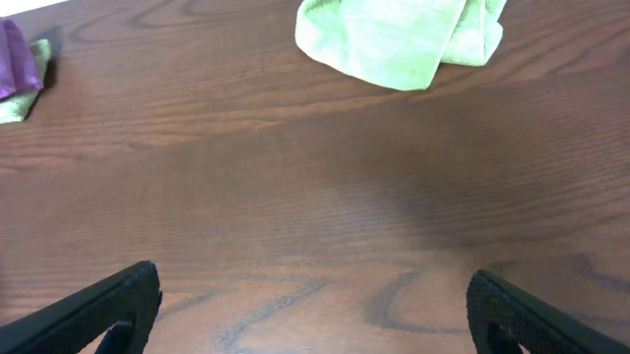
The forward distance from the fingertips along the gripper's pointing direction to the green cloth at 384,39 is 32.0 cm.
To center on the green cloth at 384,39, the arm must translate right.
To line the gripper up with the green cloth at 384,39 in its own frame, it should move 7.9 cm to the right and 6.2 cm up.
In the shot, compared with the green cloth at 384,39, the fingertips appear lower.
